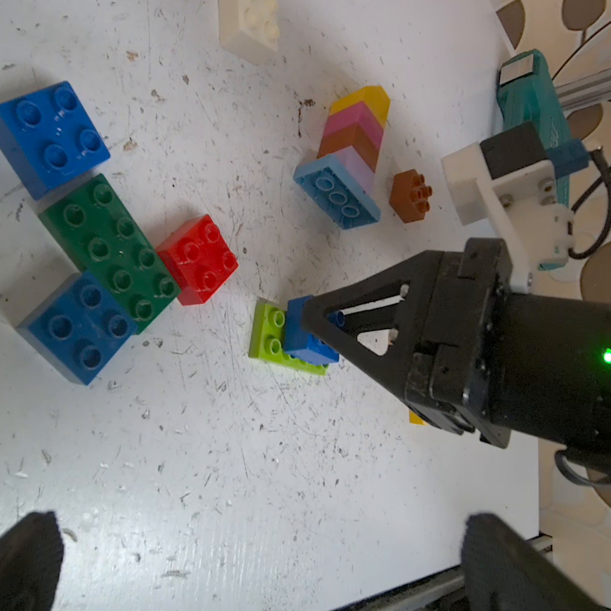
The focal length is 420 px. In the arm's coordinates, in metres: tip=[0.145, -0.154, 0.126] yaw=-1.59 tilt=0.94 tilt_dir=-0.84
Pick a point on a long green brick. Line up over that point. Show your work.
Long green brick: pixel (270, 315)
Going straight down, the gripper lands at: (66, 451)
Error right in the image ≈ 0.111 m
Error up in the image ≈ 0.059 m
Image right, in the arm's axes = (cos(yaw), sin(yaw)) = (cos(-1.59), sin(-1.59)) = (-0.019, -1.000)
Image up, in the arm's axes = (-sin(yaw), cos(yaw)) = (1.000, -0.019)
Move = error right · image right + error up · image up = 0.111 · (-0.019, -1.000) + 0.059 · (1.000, -0.019) = (0.057, -0.112) m
Target = tip + move = (0.145, -0.154) + (0.057, -0.112) = (0.202, -0.266) m
Length of the move = √(0.057² + (-0.112)²) = 0.126 m
Lined up before the move (within 0.02 m)? 0.126 ≥ 0.02, so no
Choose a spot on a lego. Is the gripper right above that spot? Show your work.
Lego: pixel (41, 128)
Going straight down, the gripper lands at: (66, 451)
Error right in the image ≈ -0.022 m
Error up in the image ≈ 0.120 m
Image right, in the arm's axes = (cos(yaw), sin(yaw)) = (cos(-1.59), sin(-1.59)) = (-0.019, -1.000)
Image up, in the arm's axes = (-sin(yaw), cos(yaw)) = (1.000, -0.019)
Move = error right · image right + error up · image up = -0.022 · (-0.019, -1.000) + 0.120 · (1.000, -0.019) = (0.120, 0.020) m
Target = tip + move = (0.145, -0.154) + (0.120, 0.020) = (0.265, -0.134) m
Length of the move = √(0.120² + 0.020²) = 0.122 m
Lined up (within 0.02 m)? 0.122 ≥ 0.02, so no
